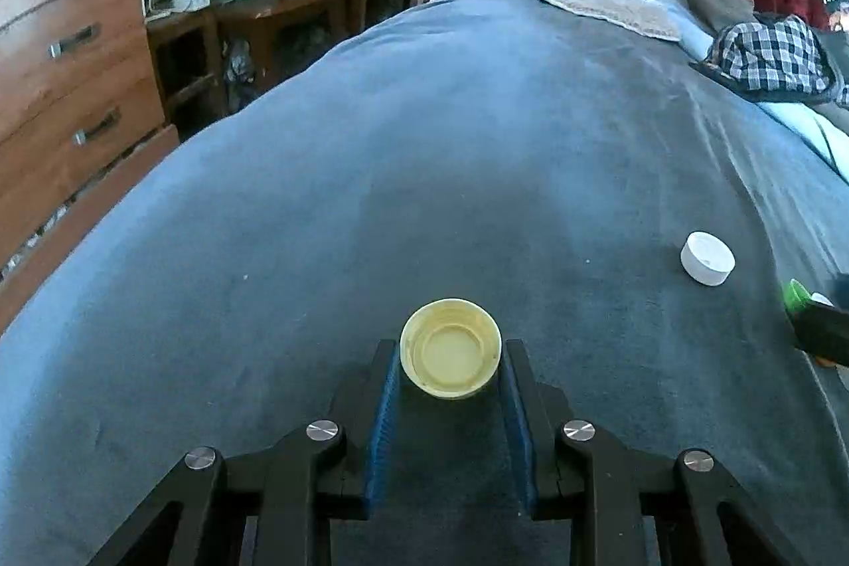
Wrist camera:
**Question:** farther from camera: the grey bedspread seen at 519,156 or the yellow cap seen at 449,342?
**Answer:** The grey bedspread

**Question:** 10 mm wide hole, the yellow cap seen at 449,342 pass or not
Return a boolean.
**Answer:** False

